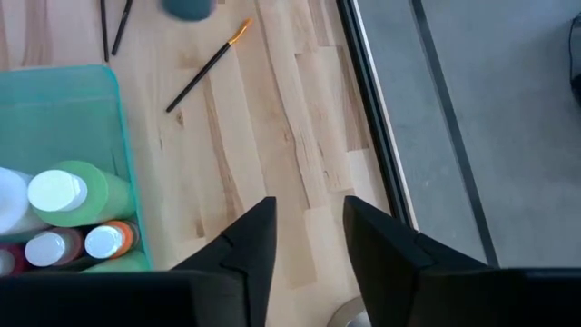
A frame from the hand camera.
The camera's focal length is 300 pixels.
- the translucent green bin at pixel <64, 122> forward offset from fingertips along the gripper's axis: 24.1 cm.
- the translucent green bin at pixel <64, 122> L/R of the fingertips: Left.
